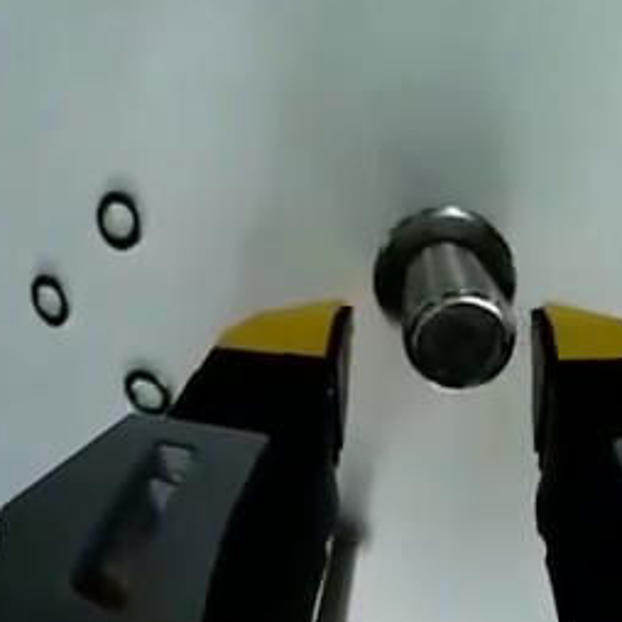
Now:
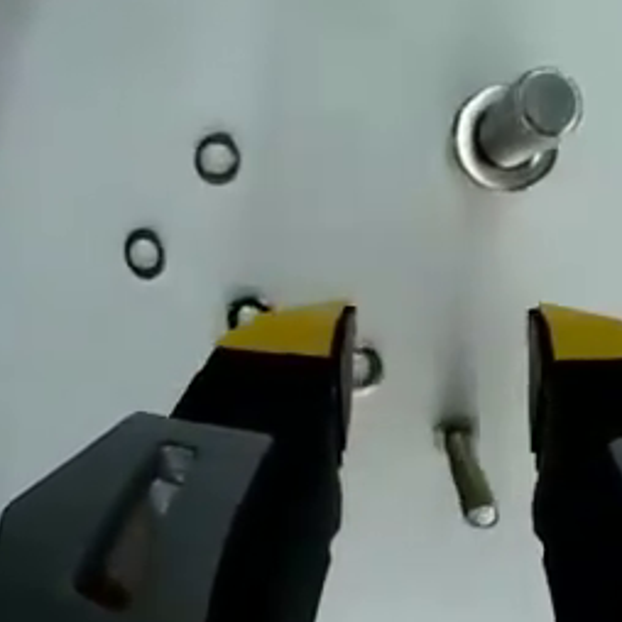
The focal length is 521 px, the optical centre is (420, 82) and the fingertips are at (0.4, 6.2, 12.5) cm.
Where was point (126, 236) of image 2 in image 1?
[32, 280]
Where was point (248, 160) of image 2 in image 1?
[154, 221]
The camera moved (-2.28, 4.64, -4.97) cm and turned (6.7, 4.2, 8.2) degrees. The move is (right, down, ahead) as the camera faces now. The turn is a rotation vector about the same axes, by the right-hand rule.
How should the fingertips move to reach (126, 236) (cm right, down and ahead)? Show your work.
Match in image 1: (32, 280)
Lens distortion: too large to triangulate
Depth ≈ 16.8 cm
Right of the camera ≈ -11.1 cm
Down from the camera ≈ 5.8 cm
Offset = (right, down, depth) - fingertips = (-11.1, 5.8, 16.8) - (0.4, 6.2, 12.5) = (-11.5, -0.4, 4.3) cm
Between the fingers? no
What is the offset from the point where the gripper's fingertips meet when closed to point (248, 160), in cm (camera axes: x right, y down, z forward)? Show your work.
Match in image 1: (154, 221)
Lens distortion: too large to triangulate
Depth ≈ 17.9 cm
Right of the camera ≈ -6.2 cm
Down from the camera ≈ 2.8 cm
Offset = (right, down, depth) - fingertips = (-6.2, 2.8, 17.9) - (0.4, 6.2, 12.5) = (-6.6, -3.4, 5.4) cm
Between the fingers? no
